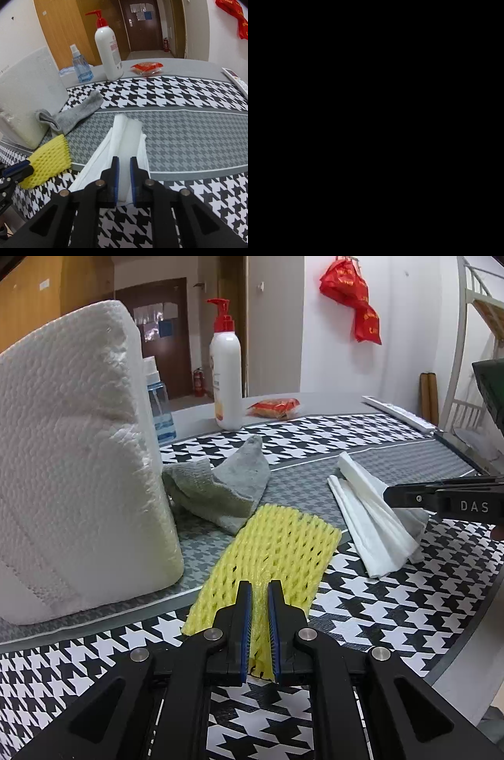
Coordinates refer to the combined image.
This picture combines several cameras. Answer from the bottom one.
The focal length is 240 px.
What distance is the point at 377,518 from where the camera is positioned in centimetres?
18.3

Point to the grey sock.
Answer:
(226, 485)

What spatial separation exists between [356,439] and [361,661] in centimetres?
31.9

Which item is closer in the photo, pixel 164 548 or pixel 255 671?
pixel 255 671

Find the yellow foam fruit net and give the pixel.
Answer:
[274, 551]

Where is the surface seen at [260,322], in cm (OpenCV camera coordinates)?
(5.0, -140.8, 140.6)

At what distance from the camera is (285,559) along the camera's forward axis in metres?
0.143

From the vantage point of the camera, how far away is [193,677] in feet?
0.178

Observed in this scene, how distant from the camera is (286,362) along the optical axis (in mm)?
1329

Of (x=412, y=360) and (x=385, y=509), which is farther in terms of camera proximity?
(x=412, y=360)

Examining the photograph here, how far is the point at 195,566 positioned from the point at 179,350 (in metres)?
3.812

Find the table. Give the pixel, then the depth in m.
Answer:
(393, 621), 0.122 m

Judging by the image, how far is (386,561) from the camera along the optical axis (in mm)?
157

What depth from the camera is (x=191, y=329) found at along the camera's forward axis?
9.030 feet

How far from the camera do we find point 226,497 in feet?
0.578

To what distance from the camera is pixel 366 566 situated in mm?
154

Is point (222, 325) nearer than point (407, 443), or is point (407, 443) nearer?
point (222, 325)

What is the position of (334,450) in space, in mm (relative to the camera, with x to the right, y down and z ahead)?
(106, -75, 289)

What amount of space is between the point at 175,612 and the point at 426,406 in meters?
2.500

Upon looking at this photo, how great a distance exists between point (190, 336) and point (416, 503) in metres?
3.866
